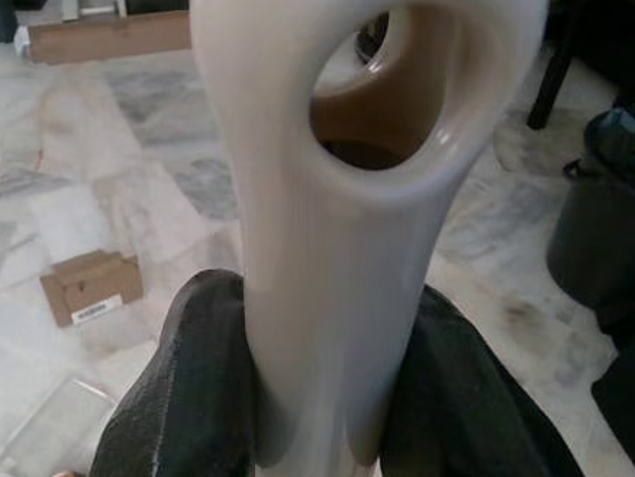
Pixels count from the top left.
The distance from point (598,141) to the broom handle located at (334,251) is 42.4 inches.
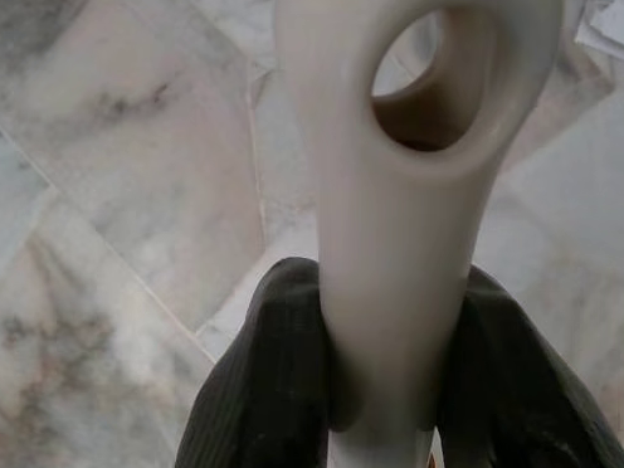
The distance from point (171,94) to point (116,274) is 10.3 inches.
